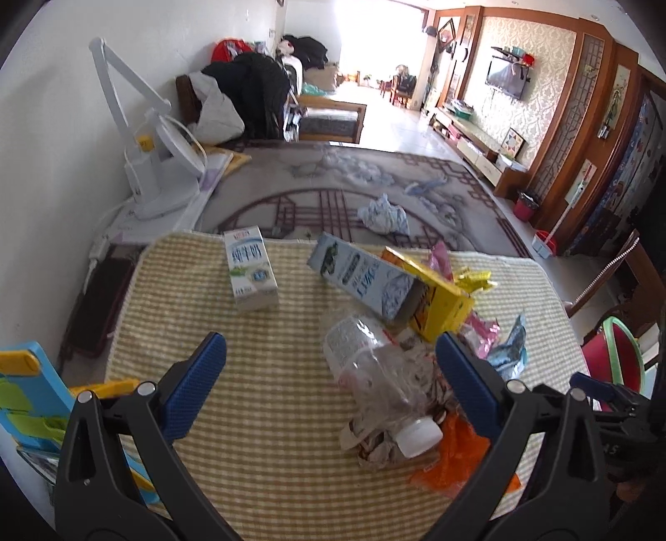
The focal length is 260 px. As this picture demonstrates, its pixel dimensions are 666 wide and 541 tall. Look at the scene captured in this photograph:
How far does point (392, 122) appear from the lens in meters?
3.321

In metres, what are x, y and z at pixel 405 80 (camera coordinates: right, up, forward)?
(1.416, 3.480, 3.877)

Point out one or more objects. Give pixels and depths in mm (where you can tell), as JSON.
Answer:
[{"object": "blue-and-white carton", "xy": [362, 279], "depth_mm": 268}, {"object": "checked cloth", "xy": [267, 416], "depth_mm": 223}, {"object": "crushed clear bottle", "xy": [375, 375]}, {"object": "small milk carton", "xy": [252, 271], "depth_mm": 297}, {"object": "yellow box", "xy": [437, 304], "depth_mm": 233}]

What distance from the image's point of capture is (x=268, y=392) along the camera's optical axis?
241mm

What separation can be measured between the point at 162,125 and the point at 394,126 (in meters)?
3.516

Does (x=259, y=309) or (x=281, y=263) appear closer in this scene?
(x=259, y=309)

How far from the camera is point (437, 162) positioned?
2.260 feet

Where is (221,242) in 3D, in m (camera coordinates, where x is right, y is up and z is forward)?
(-0.170, 0.029, 0.370)

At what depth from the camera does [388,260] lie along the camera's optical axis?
31.2 centimetres

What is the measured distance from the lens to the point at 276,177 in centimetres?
51.5

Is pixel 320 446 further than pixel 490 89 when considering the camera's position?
No

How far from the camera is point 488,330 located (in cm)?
25.2

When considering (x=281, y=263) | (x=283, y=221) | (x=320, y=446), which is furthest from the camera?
(x=283, y=221)

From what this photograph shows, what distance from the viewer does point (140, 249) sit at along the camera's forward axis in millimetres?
339

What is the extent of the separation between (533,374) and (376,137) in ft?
9.722

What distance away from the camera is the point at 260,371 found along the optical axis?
0.841 feet

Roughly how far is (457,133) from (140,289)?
143.05 inches

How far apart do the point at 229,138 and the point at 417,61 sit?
5.152 m
